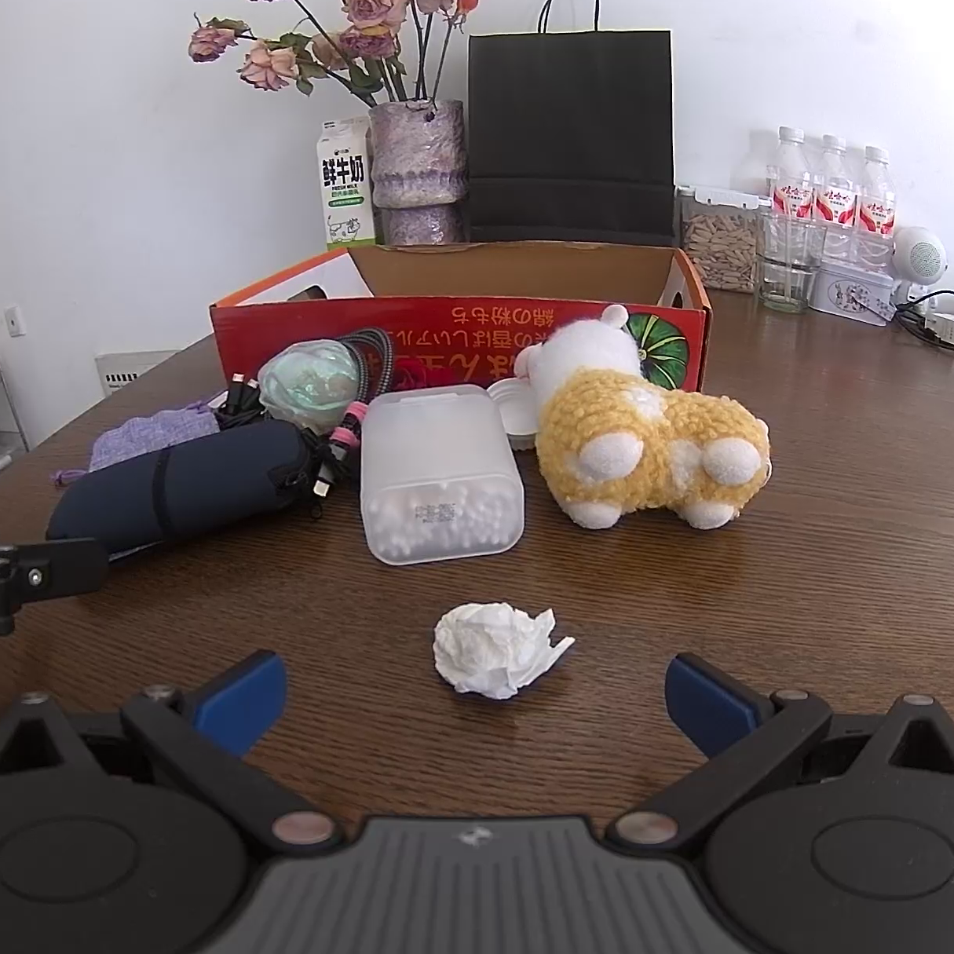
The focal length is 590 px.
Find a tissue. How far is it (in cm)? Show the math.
Position in the image: (487, 647)
Edges: (433, 651), (565, 651)
Apparent size = 565 - 433 = 132 px
Physical size ~ 4.3 cm
Depth = focal length * physical size / apparent size = 590 * 4.3 / 132 = 19.2 cm
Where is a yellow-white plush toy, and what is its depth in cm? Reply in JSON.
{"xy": [623, 445], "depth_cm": 21.9}
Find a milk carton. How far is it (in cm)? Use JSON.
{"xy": [343, 144], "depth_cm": 67.0}
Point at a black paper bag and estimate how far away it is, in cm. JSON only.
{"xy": [570, 115], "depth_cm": 56.8}
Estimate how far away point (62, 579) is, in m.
0.160
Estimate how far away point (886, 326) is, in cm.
54.9
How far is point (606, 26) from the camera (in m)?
0.549
